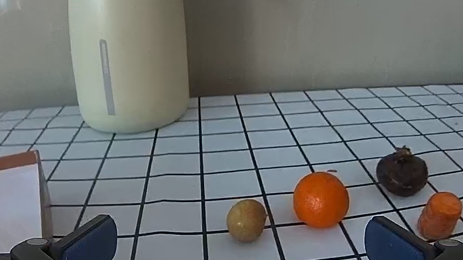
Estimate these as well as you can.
To push the orange fruit at (320, 194) toward the dark fruit at (402, 174), should I put my hand on the left or right side of the orange fruit at (320, 194), as seen from the camera? Answer in JSON.
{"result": "left"}
If a sheet were pulled sideways across the picture so it covered the orange fruit at (320, 194) before the dark fruit at (402, 174), which side would it come from, left or right? Answer in JSON.
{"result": "left"}
